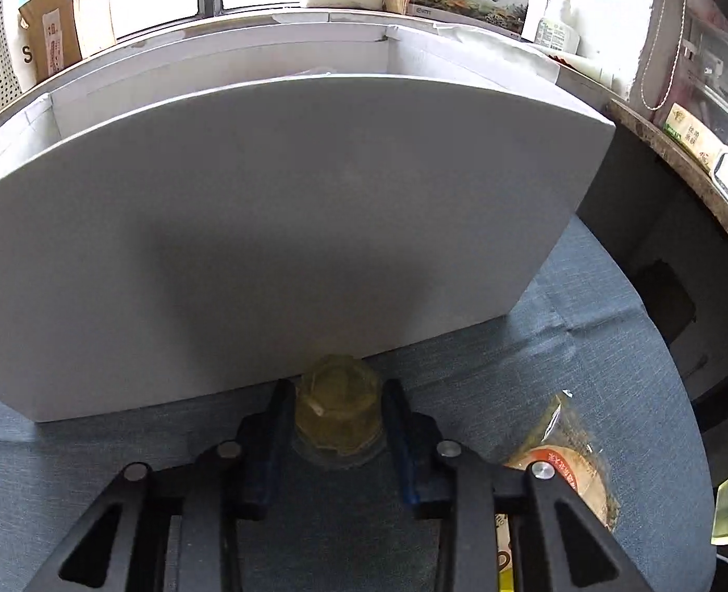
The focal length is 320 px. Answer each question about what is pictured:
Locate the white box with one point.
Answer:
(267, 231)

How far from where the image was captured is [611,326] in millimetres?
177

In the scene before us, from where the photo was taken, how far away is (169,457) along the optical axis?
0.347ft

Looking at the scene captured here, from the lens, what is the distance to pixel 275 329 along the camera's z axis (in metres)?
0.103

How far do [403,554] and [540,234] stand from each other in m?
0.139

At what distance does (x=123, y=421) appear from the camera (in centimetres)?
11.0

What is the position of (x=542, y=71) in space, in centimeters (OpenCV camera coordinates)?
(17.7, -21.6, 21.6)

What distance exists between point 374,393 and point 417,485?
4.8 cm

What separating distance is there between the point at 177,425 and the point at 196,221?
0.102m

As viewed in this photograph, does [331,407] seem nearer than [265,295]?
No

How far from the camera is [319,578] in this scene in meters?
0.086

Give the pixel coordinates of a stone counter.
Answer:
(700, 174)

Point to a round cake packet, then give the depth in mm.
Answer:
[564, 458], 104 mm

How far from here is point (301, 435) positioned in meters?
0.121

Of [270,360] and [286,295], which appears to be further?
[270,360]

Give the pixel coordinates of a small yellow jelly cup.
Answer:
(337, 406)

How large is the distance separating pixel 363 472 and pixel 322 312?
6.8 cm

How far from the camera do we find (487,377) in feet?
0.483

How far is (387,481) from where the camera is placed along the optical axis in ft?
0.375

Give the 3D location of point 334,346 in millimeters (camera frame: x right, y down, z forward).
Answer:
(-12, 20, 126)

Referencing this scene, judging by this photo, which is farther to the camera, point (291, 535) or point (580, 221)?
point (580, 221)
